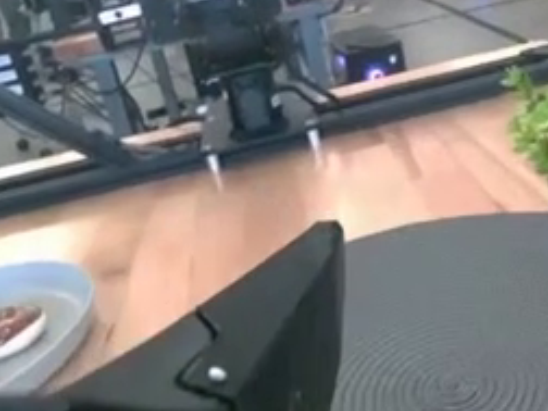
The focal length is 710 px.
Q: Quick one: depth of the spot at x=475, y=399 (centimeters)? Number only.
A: 33.8
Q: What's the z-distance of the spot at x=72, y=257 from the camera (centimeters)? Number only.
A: 63.3
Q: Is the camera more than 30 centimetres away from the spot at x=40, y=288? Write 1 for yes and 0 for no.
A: 1
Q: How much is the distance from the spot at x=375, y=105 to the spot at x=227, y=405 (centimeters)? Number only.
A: 72.4
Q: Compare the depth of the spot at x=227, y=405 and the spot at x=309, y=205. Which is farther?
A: spot at x=309, y=205
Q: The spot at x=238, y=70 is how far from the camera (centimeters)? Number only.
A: 73.6
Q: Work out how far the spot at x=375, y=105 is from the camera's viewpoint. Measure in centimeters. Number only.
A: 76.6
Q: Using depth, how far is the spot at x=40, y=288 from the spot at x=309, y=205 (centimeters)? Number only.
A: 21.4
